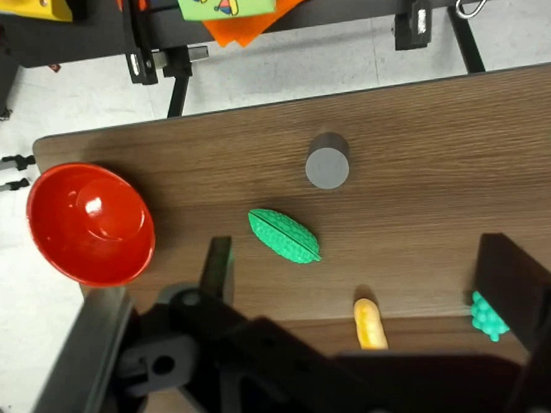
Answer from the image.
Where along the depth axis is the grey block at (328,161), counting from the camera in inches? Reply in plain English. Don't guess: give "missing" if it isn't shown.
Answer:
17.7 in, roughly.
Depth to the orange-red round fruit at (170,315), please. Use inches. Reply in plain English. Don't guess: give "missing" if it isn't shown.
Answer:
missing
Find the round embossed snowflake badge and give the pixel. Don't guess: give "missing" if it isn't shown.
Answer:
missing
